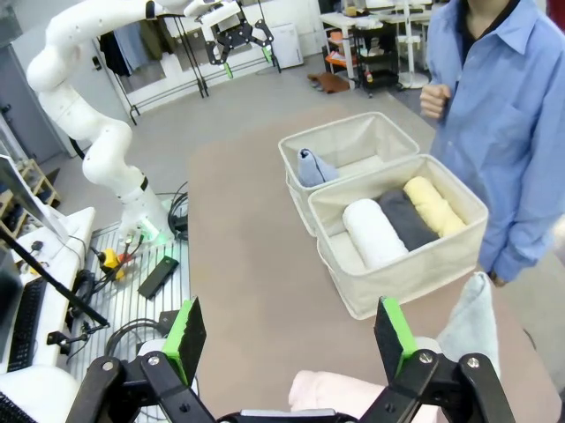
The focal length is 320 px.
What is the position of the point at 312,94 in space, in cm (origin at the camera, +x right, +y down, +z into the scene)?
(31.5, -132.6, 321.9)

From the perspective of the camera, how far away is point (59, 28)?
55.0cm

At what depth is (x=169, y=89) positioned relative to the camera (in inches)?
156.54

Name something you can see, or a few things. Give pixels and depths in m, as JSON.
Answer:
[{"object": "pink roll", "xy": [340, 393], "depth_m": 0.404}]

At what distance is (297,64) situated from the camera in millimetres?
3905

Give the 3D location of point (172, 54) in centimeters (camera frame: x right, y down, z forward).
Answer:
(-144.9, -216.5, 363.2)

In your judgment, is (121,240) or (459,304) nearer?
(459,304)

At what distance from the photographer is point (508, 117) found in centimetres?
45.9

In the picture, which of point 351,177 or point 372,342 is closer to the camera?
point 372,342

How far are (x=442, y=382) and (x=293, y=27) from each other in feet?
13.980

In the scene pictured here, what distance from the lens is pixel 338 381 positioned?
422 millimetres

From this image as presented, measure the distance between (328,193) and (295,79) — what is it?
134.41 inches

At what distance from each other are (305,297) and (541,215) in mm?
508

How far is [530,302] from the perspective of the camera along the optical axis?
1238 millimetres

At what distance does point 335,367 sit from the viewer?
50.6 centimetres

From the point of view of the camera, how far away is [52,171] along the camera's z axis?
3.669 m

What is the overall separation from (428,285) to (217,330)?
417 millimetres

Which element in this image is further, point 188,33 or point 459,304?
point 188,33
